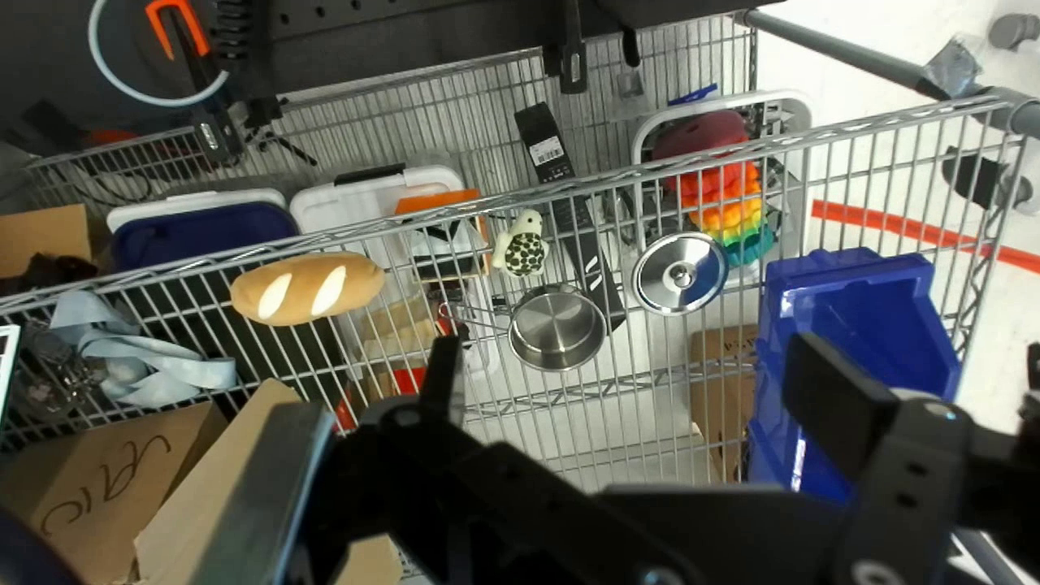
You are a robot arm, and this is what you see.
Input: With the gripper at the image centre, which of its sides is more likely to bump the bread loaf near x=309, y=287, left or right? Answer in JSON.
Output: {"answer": "left"}
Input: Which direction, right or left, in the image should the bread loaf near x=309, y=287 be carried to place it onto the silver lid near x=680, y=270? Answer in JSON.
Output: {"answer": "right"}
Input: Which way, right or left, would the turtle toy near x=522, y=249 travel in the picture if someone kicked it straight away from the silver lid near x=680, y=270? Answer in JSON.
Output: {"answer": "left"}
